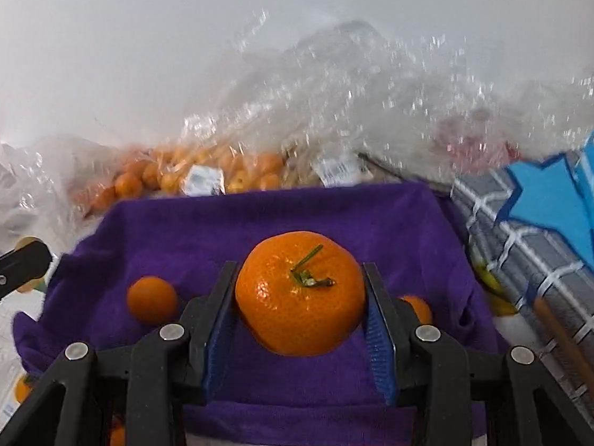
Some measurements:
Input: How wide is the larger orange near (300, 285), for grasping purposes? I need it in cm. A rough figure will do. Say it as you would aloud.
Output: four centimetres
Input: Okay, the larger orange near (300, 285) versus the purple towel near (271, 400): which one's closer to the camera?
Output: the larger orange
